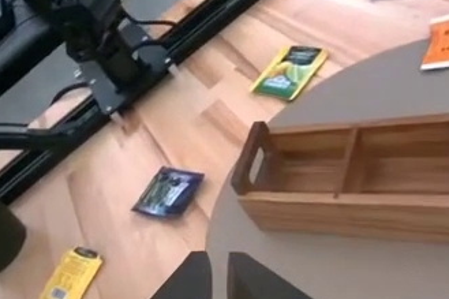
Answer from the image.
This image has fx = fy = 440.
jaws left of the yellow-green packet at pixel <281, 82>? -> yep
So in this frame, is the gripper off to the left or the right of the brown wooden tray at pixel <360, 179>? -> left
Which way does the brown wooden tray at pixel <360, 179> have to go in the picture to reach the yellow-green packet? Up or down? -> up
